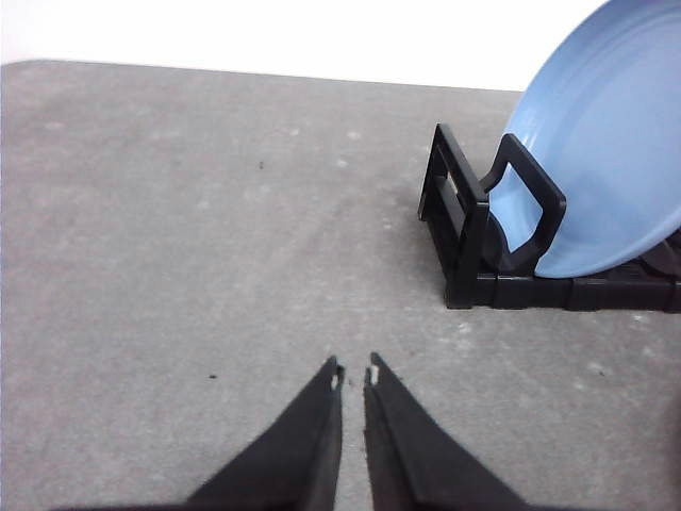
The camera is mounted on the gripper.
camera depth of the spot at (x=139, y=402) = 239 mm.
the spot at (x=197, y=260)–the spot at (x=139, y=402) distance = 116 mm.
depth of the spot at (x=480, y=459) = 230 mm.
spatial distance the spot at (x=480, y=459) to the spot at (x=555, y=294) = 134 mm.
the spot at (x=44, y=434) depth value = 220 mm.
depth at the spot at (x=197, y=260) = 332 mm.
